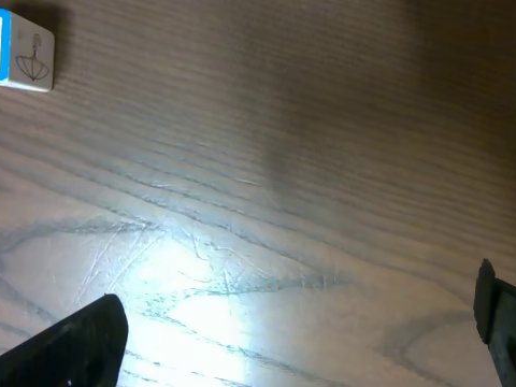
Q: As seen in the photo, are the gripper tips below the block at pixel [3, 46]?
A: yes
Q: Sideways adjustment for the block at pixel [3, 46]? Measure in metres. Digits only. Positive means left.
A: 0.12
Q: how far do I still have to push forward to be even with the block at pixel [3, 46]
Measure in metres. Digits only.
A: 0.09
